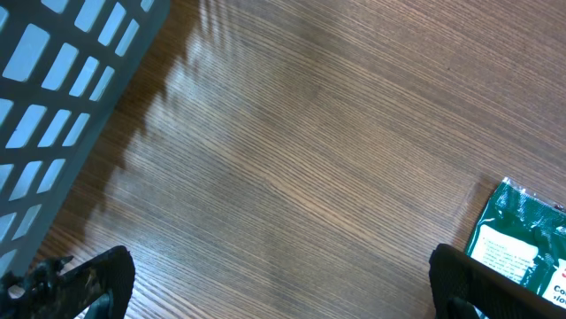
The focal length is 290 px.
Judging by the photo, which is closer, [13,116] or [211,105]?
[13,116]

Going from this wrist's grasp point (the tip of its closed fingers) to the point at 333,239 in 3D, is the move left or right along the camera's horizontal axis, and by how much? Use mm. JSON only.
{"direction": "right", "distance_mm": 46}

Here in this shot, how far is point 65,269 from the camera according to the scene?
0.834 ft

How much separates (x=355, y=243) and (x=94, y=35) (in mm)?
249

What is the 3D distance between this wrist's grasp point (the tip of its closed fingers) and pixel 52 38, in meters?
0.159

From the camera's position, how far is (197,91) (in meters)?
0.255

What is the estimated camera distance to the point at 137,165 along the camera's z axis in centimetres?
25.5

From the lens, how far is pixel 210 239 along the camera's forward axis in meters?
0.256

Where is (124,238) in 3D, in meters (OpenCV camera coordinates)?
(-0.143, 0.070, 0.255)

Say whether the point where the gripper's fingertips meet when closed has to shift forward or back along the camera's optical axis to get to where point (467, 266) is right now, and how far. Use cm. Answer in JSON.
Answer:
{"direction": "back", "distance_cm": 1.7}

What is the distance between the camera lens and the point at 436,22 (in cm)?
25.9

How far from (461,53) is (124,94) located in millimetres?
306

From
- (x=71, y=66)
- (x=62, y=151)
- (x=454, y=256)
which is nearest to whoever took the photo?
(x=454, y=256)

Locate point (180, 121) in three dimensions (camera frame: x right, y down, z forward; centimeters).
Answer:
(-9.2, -3.4, 25.5)

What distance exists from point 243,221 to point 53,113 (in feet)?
0.515

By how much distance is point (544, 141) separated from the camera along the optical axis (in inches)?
10.23

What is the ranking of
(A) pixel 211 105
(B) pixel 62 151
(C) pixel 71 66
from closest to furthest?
(C) pixel 71 66 < (B) pixel 62 151 < (A) pixel 211 105

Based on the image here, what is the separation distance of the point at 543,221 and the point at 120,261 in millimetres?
328

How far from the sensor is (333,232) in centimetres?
25.7

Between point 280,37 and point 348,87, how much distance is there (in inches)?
2.97

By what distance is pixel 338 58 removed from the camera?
0.844 feet

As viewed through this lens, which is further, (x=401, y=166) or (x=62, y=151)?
(x=401, y=166)

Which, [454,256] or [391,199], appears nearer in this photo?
[454,256]

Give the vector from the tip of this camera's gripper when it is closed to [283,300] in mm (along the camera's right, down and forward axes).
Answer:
(1, 92, 161)

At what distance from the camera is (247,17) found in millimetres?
256

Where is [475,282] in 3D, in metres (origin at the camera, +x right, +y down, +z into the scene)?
(0.049, 0.031, 0.073)

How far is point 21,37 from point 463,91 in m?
0.311
